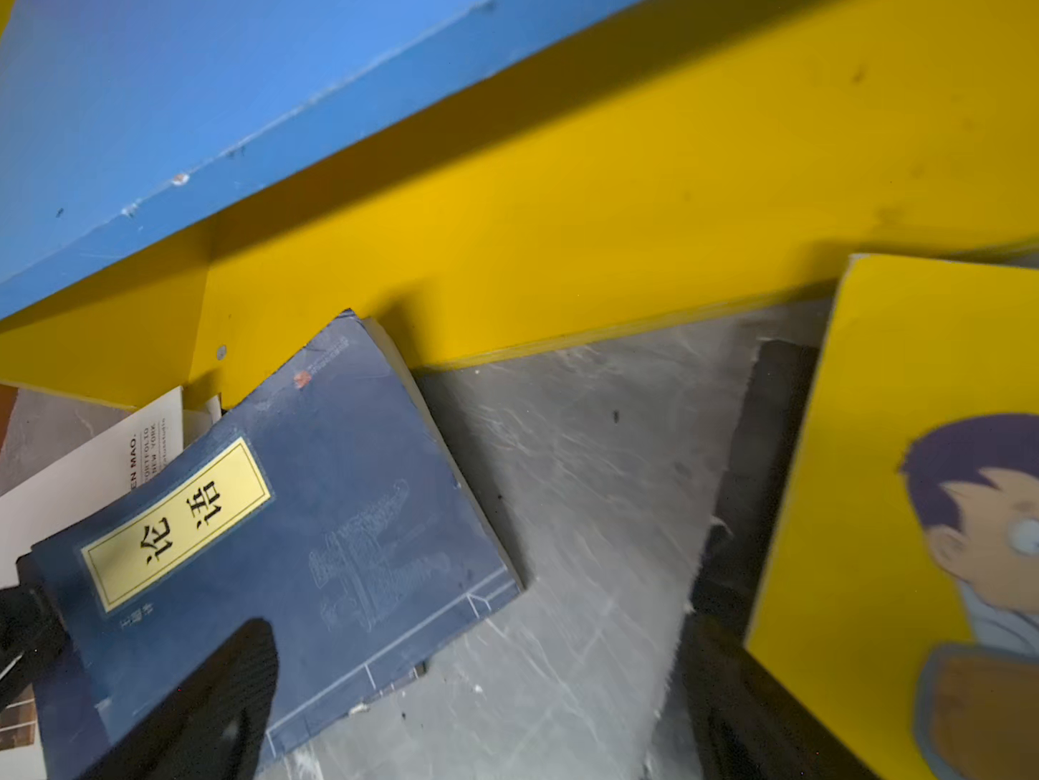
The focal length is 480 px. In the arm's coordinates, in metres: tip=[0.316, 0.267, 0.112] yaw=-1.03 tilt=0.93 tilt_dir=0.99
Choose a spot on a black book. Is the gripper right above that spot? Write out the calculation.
Black book: at (773, 410)
Spot straight below the gripper: (608, 598)
Error right in the picture ~ 0.062 m
Error up in the picture ~ 0.053 m
Picture right, in the arm's axes = (cos(yaw), sin(yaw)) = (cos(-1.03), sin(-1.03)) = (0.515, -0.857)
Picture up, in the arm's axes = (-sin(yaw), cos(yaw)) = (0.857, 0.515)
Move = error right * picture right + error up * picture up = 0.062 * (0.515, -0.857) + 0.053 * (0.857, 0.515) = (0.077, -0.026) m
Target = tip + move = (0.316, 0.267) + (0.077, -0.026) = (0.393, 0.241) m
Distance to move = sqrt(0.077**2 + (-0.026)**2) = 0.081 m
Lined up (within 0.02 m)? 0.081 >= 0.02, so no
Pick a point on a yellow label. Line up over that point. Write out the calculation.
Yellow label: at (178, 524)
Spot straight below the gripper: (608, 598)
Error right in the picture ~ -0.190 m
Error up in the picture ~ 0.027 m
Picture right, in the arm's axes = (cos(yaw), sin(yaw)) = (cos(-1.03), sin(-1.03)) = (0.515, -0.857)
Picture up, in the arm's axes = (-sin(yaw), cos(yaw)) = (0.857, 0.515)
Move = error right * picture right + error up * picture up = -0.190 * (0.515, -0.857) + 0.027 * (0.857, 0.515) = (-0.075, 0.177) m
Target = tip + move = (0.316, 0.267) + (-0.075, 0.177) = (0.241, 0.444) m
Distance to move = sqrt((-0.075)**2 + 0.177**2) = 0.192 m
Lined up already (within 0.02 m)? 0.192 >= 0.02, so no
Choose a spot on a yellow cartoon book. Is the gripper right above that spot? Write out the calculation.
Yellow cartoon book: at (966, 435)
Spot straight below the gripper: (608, 598)
Error right in the picture ~ 0.100 m
Error up in the picture ~ 0.039 m
Picture right, in the arm's axes = (cos(yaw), sin(yaw)) = (cos(-1.03), sin(-1.03)) = (0.515, -0.857)
Picture up, in the arm's axes = (-sin(yaw), cos(yaw)) = (0.857, 0.515)
Move = error right * picture right + error up * picture up = 0.100 * (0.515, -0.857) + 0.039 * (0.857, 0.515) = (0.085, -0.066) m
Target = tip + move = (0.316, 0.267) + (0.085, -0.066) = (0.401, 0.201) m
Distance to move = sqrt(0.085**2 + (-0.066)**2) = 0.108 m
Lined up (within 0.02 m)? 0.108 >= 0.02, so no
